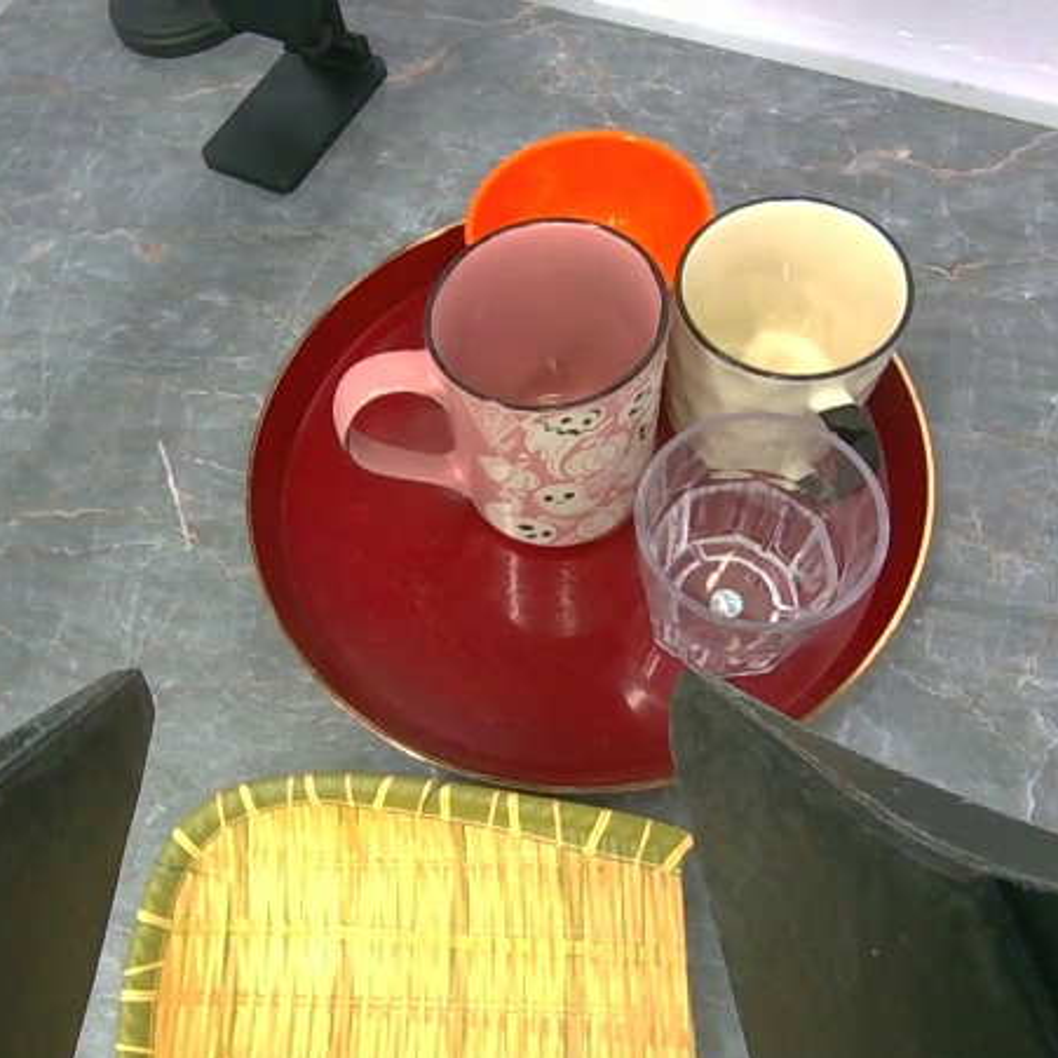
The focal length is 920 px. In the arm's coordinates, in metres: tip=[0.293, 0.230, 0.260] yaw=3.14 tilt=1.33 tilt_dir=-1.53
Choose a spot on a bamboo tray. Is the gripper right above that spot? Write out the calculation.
Bamboo tray: pixel (381, 951)
Spot straight below the gripper: (514, 875)
Offset right in the image ~ -0.055 m
Offset up in the image ~ -0.025 m
Image right, in the arm's axes = (cos(yaw), sin(yaw)) = (cos(3.14), sin(3.14)) = (-1.000, 0.002)
Image up, in the arm's axes = (-sin(yaw), cos(yaw)) = (-0.002, -1.000)
Move = offset right * image right + offset up * image up = -0.055 * (-1.000, 0.002) + (-0.025) * (-0.002, -1.000) = (0.055, 0.025) m
Target = tip + move = (0.293, 0.230) + (0.055, 0.025) = (0.348, 0.255) m
Length of the move = sqrt(0.055**2 + 0.025**2) = 0.060 m
Lined up (within 0.02 m)? 0.060 >= 0.02, so no
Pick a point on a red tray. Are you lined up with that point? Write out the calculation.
Red tray: pixel (500, 658)
Spot straight below the gripper: (514, 875)
Offset right in the image ~ -0.003 m
Offset up in the image ~ 0.093 m
Image right, in the arm's axes = (cos(yaw), sin(yaw)) = (cos(3.14), sin(3.14)) = (-1.000, 0.002)
Image up, in the arm's axes = (-sin(yaw), cos(yaw)) = (-0.002, -1.000)
Move = offset right * image right + offset up * image up = -0.003 * (-1.000, 0.002) + 0.093 * (-0.002, -1.000) = (0.003, -0.093) m
Target = tip + move = (0.293, 0.230) + (0.003, -0.093) = (0.296, 0.137) m
Length of the move = sqrt(0.003**2 + (-0.093)**2) = 0.093 m
Lined up (within 0.02 m)? 0.093 >= 0.02, so no
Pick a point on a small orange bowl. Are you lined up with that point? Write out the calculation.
Small orange bowl: pixel (615, 177)
Spot straight below the gripper: (514, 875)
Offset right in the image ~ 0.068 m
Offset up in the image ~ 0.314 m
Image right, in the arm's axes = (cos(yaw), sin(yaw)) = (cos(3.14), sin(3.14)) = (-1.000, 0.002)
Image up, in the arm's axes = (-sin(yaw), cos(yaw)) = (-0.002, -1.000)
Move = offset right * image right + offset up * image up = 0.068 * (-1.000, 0.002) + 0.314 * (-0.002, -1.000) = (-0.069, -0.314) m
Target = tip + move = (0.293, 0.230) + (-0.069, -0.314) = (0.224, -0.084) m
Length of the move = sqrt((-0.069)**2 + (-0.314)**2) = 0.321 m
Lined up (within 0.02 m)? 0.321 >= 0.02, so no
